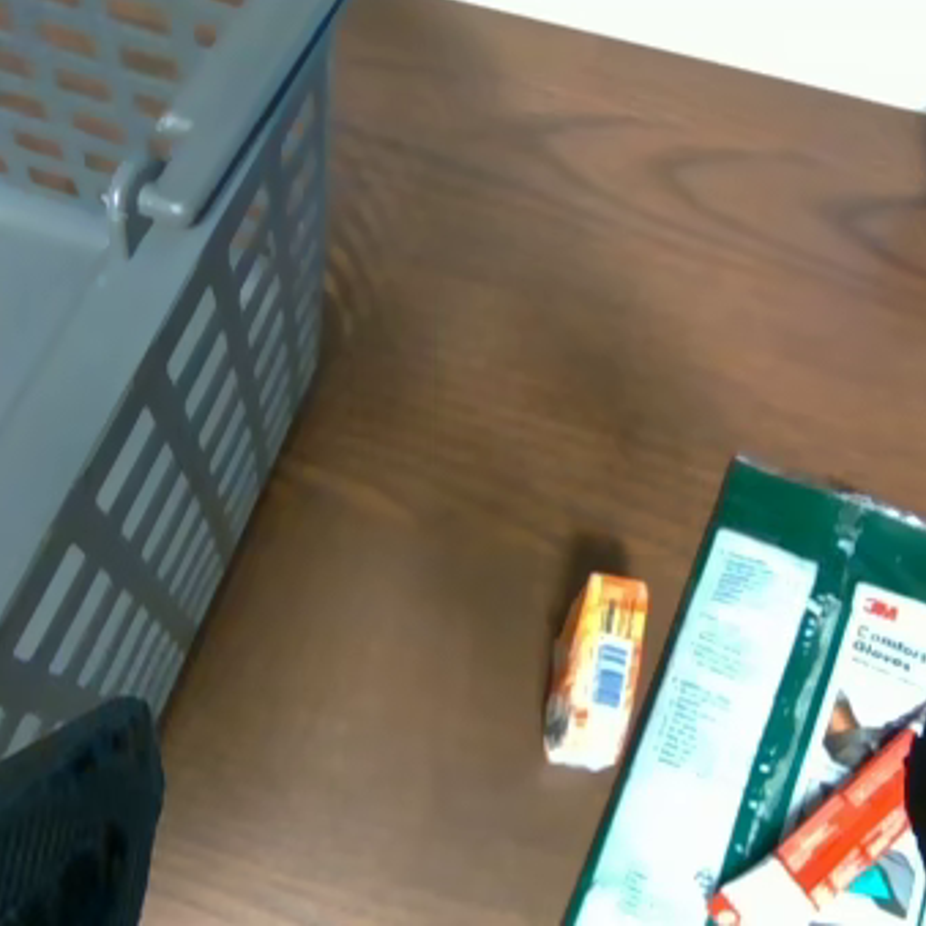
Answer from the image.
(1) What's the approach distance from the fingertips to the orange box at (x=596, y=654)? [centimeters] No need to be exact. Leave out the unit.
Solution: 22
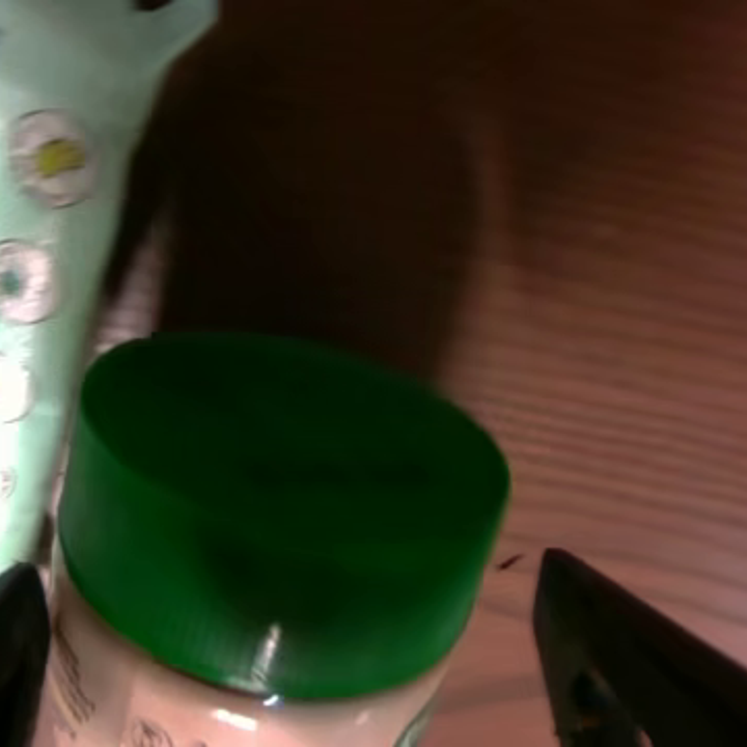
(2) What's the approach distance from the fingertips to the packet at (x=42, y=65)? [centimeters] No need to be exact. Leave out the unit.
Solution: 2
